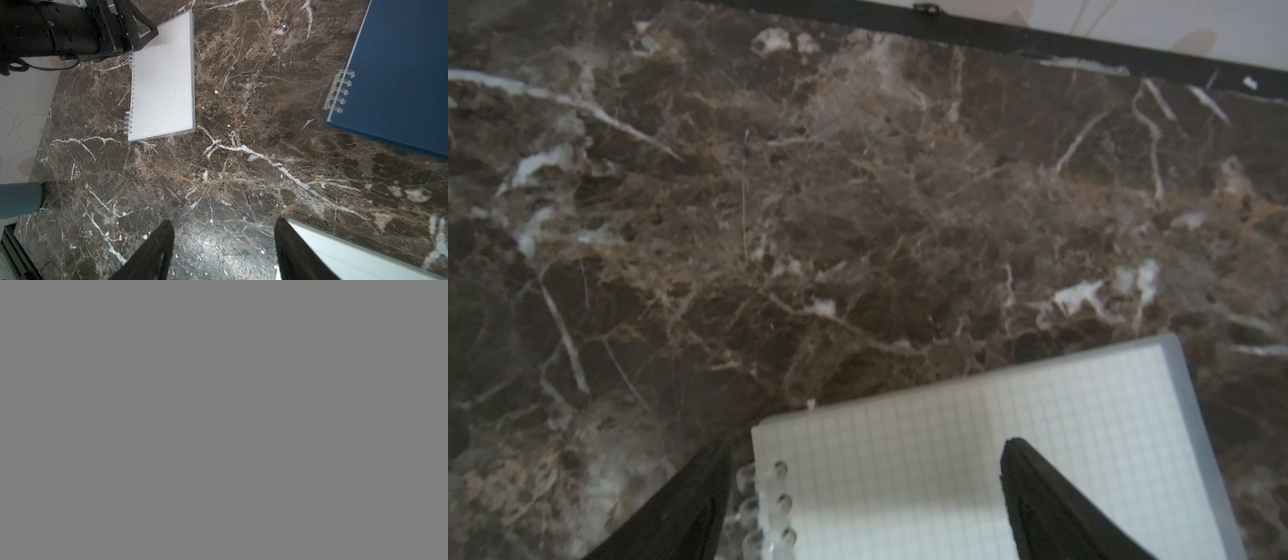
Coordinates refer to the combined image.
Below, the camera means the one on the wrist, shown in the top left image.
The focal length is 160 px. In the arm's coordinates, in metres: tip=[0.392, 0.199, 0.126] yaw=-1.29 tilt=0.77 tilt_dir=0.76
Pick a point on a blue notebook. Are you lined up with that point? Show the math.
Blue notebook: at (399, 72)
Where the gripper would land, going straight down: (260, 199)
Error right in the image ≈ 0.142 m
Error up in the image ≈ 0.123 m
Image right, in the arm's axes = (cos(yaw), sin(yaw)) = (cos(-1.29), sin(-1.29)) = (0.277, -0.961)
Image up, in the arm's axes = (-sin(yaw), cos(yaw)) = (0.961, 0.277)
Move = error right × image right + error up × image up = 0.142 × (0.277, -0.961) + 0.123 × (0.961, 0.277) = (0.158, -0.102) m
New position = tip + move = (0.392, 0.199) + (0.158, -0.102) = (0.550, 0.097) m
Length of the move = √(0.158² + (-0.102)²) = 0.188 m
Lined up (within 0.02 m)? 0.188 ≥ 0.02, so no
